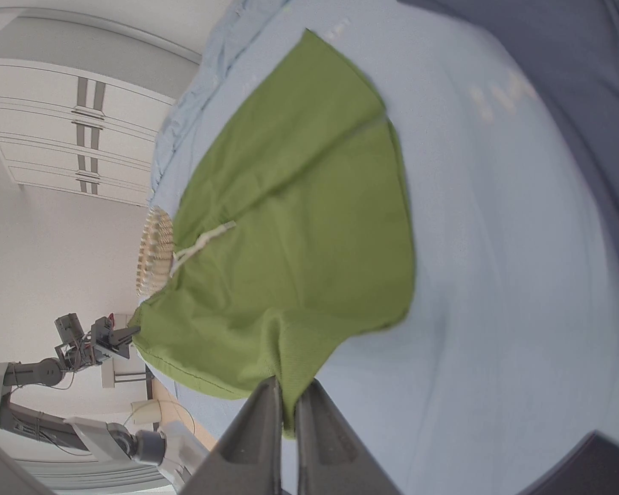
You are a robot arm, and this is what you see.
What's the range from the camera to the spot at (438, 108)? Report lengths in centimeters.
Approx. 14.3 centimeters.

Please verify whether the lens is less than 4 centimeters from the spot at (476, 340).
No.

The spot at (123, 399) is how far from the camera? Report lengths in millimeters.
Approx. 2051 millimeters.

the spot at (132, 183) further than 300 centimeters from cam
No.

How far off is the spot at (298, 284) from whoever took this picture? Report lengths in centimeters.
Approx. 20.2 centimeters.

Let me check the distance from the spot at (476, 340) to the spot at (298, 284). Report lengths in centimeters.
Approx. 14.5 centimeters.

